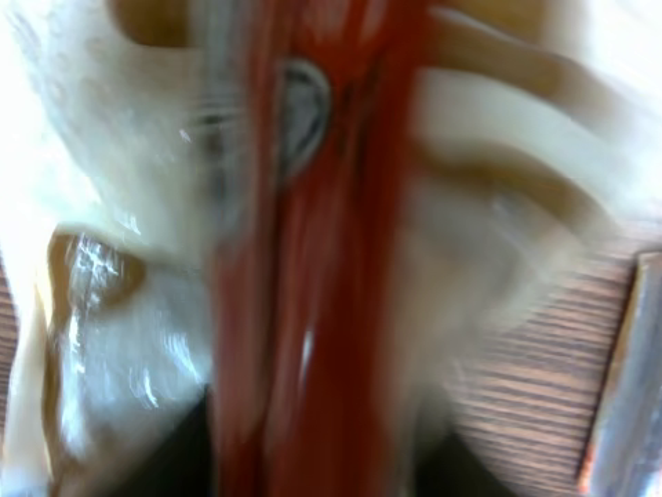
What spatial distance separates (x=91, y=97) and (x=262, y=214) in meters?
0.05

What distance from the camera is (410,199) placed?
109 millimetres

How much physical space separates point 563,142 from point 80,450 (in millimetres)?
153

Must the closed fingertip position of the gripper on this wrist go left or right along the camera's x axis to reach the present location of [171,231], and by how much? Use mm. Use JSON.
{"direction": "left", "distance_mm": 34}

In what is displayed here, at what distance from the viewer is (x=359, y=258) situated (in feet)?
0.31

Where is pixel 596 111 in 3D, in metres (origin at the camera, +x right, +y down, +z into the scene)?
(0.060, -0.031, 0.105)

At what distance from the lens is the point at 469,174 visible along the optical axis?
0.358 feet

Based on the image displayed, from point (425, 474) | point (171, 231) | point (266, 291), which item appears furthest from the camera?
point (171, 231)

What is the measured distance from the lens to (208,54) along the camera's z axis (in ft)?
0.33

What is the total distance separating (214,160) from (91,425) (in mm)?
84

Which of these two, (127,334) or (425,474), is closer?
(425,474)

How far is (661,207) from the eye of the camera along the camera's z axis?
0.11 meters

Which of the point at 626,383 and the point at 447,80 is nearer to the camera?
the point at 447,80

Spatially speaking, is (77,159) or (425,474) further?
(77,159)

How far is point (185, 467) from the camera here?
2.46 inches

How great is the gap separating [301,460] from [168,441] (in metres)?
0.02

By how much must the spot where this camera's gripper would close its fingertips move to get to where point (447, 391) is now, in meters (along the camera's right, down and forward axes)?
(0.039, 0.006, 0.033)

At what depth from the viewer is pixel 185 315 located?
0.382ft

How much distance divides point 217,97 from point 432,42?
50 mm

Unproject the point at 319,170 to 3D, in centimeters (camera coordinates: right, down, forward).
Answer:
(-0.3, -1.7, 9.7)

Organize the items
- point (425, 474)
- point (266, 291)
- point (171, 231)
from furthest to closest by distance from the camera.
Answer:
point (171, 231), point (266, 291), point (425, 474)

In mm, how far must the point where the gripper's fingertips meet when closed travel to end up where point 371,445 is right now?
24

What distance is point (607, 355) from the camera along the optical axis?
12.4 cm

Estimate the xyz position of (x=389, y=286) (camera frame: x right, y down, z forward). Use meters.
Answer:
(0.014, 0.009, 0.106)

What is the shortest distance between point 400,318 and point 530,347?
3.9 cm

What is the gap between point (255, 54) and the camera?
3.82 inches

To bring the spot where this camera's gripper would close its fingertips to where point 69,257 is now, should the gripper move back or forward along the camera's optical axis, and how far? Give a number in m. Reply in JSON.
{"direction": "forward", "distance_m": 0.018}
